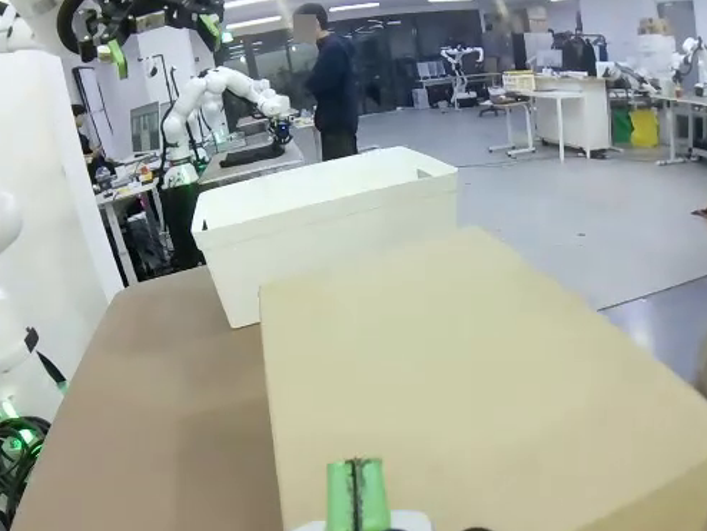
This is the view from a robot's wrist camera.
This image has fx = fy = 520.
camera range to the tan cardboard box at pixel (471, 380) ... 11.5 inches
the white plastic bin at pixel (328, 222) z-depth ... 25.2 inches
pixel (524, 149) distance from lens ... 223.2 inches
